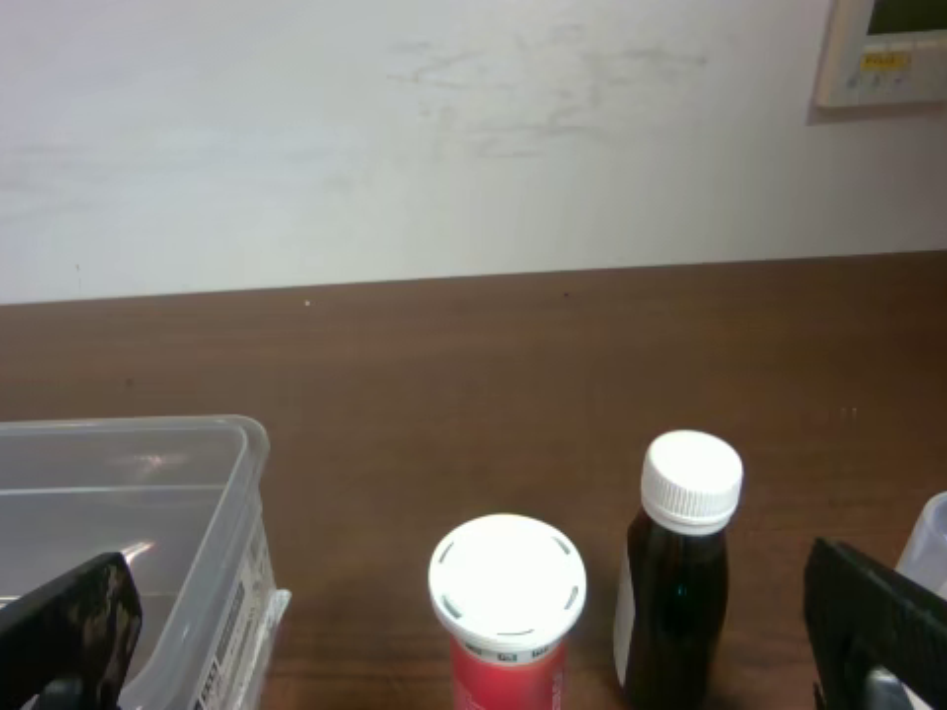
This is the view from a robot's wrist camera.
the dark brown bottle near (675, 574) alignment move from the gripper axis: 7.5cm right, then 8.2cm down
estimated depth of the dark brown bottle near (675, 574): 20.9cm
